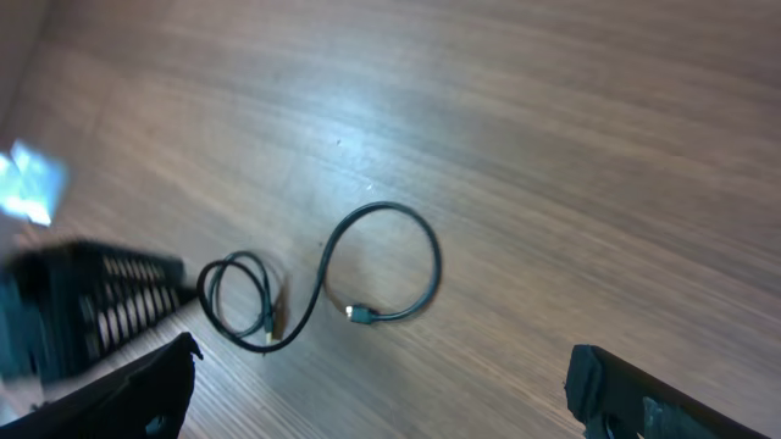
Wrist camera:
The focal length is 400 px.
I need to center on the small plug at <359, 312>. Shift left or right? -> left
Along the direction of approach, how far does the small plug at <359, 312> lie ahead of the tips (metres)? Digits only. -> 0.225
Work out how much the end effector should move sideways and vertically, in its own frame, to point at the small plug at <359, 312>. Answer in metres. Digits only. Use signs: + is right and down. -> (-0.027, 0.160)
